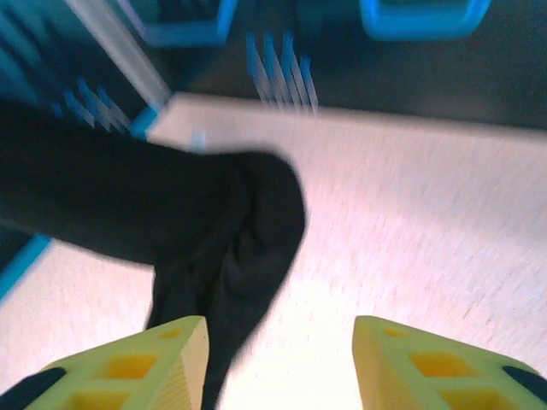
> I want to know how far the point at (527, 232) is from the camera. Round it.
36 cm
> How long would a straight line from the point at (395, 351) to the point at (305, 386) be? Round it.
32 cm
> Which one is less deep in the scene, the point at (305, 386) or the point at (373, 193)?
The point at (305, 386)
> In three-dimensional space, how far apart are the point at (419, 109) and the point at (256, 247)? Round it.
30 cm
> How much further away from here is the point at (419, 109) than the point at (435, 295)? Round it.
12 cm
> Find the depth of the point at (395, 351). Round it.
7 cm
